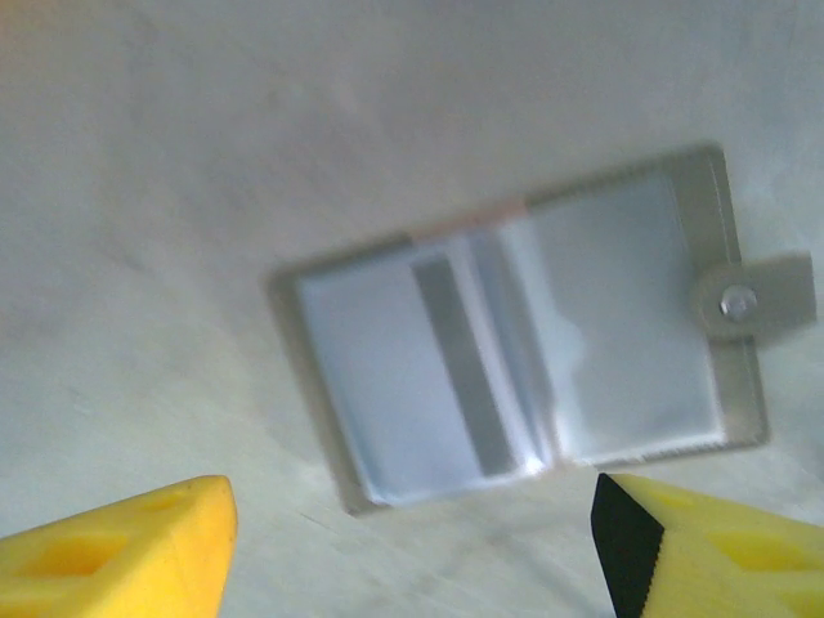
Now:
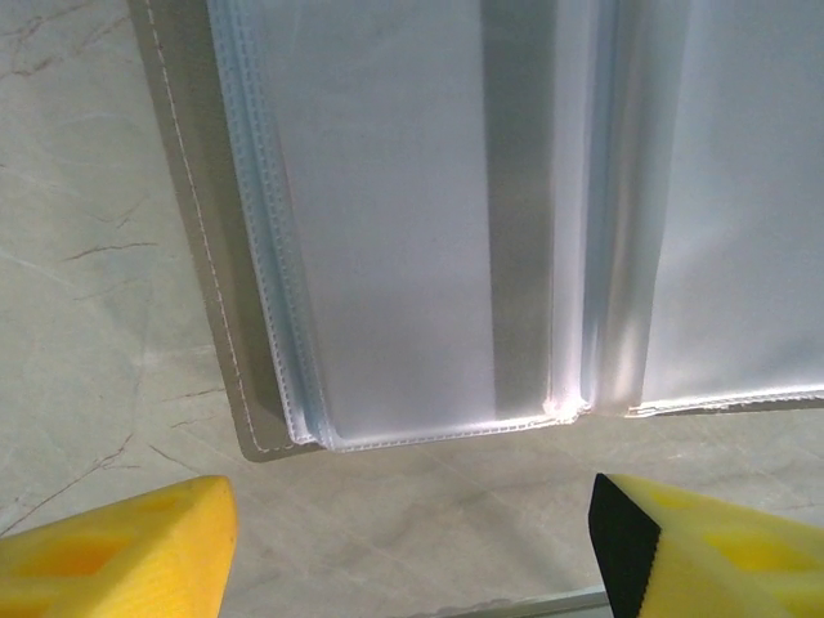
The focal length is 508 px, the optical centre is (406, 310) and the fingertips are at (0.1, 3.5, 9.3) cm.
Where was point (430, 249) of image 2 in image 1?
[417, 386]
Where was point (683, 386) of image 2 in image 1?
[602, 445]
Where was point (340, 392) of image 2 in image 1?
[390, 469]
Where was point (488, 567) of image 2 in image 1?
[522, 592]
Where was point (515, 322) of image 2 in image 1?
[479, 419]
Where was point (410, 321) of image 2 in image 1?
[417, 425]
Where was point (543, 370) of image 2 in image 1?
[506, 445]
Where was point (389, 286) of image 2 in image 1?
[401, 407]
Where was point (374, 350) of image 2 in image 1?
[402, 444]
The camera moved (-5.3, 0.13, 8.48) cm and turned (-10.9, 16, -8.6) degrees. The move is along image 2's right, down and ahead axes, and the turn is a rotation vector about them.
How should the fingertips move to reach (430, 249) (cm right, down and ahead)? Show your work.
In image 1: (417, 386)
Lens distortion: small
Without the rotation = (417, 386) rotated by (10.9, -16, 8.6) degrees = (268, 279)
Shift in x = 268 - 430 = -162 px
Pixels from centre = 268 - 406 = -138 px
Depth = (focal length · move right - pixels from centre · move ahead) / shift = (508 · (-5.3) - (-138) · 8.48) / (-162) = (-2692.4 - (-1170.24)) / (-162) = -1522.16 / (-162) = 9.4 cm
Right of the camera = (x - centre x) · depth / focal length = (430 - 406) · 9.4 / 508 = 0.4 cm
Down from the camera = (y - centre y) · depth / focal length = (249 - 310) · 9.4 / 508 = -1.1 cm
From the fingertips = (right, down, depth) - fingertips = (0.4, -1.1, 9.4) - (0.1, 3.5, 9.3) = (0.3, -4.6, 0.1) cm
Would closing now pinch that exact spot? no
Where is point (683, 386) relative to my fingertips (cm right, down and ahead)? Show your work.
In image 1: (602, 445)
Lens distortion: small
Without the rotation = (602, 445) rotated by (10.9, -16, 8.6) degrees = (435, 355)
Shift in x = 435 - 683 = -248 px
Pixels from centre = 435 - 406 = 29 px
Depth = (focal length · move right - pixels from centre · move ahead) / shift = (508 · (-5.3) - 29 · 8.48) / (-248) = (-2692.4 - 245.92) / (-248) = -2938.32 / (-248) = 11.8 cm
Right of the camera = (x - centre x) · depth / focal length = (683 - 406) · 11.8 / 508 = 6.4 cm
Down from the camera = (y - centre y) · depth / focal length = (386 - 310) · 11.8 / 508 = 1.8 cm
From the fingertips = (right, down, depth) - fingertips = (6.4, 1.8, 11.8) - (0.1, 3.5, 9.3) = (6.3, -1.7, 2.5) cm
Would closing now pinch that exact spot? no
